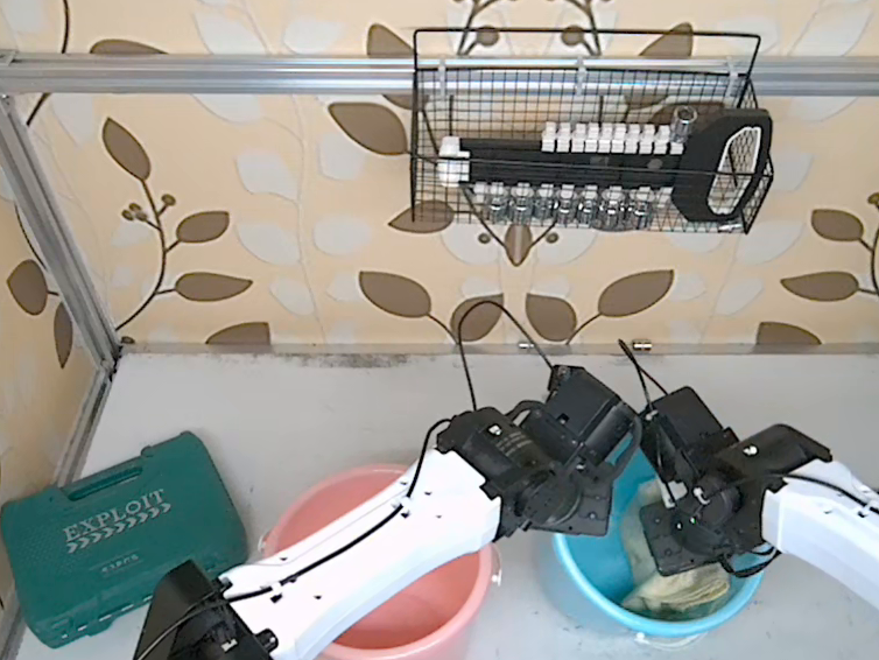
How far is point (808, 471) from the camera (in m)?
0.603
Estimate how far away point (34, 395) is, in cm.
106.8
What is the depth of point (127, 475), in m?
1.057
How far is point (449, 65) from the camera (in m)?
0.919
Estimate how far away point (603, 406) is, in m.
0.624
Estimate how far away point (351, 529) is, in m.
0.525
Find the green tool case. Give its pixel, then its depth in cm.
(86, 553), 96.2 cm
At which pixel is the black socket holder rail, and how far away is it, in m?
(619, 174), 0.871 m
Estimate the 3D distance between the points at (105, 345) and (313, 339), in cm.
29.6
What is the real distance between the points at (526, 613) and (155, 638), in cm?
54.1
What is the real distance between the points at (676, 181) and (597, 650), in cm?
50.1
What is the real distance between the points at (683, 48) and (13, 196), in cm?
79.8
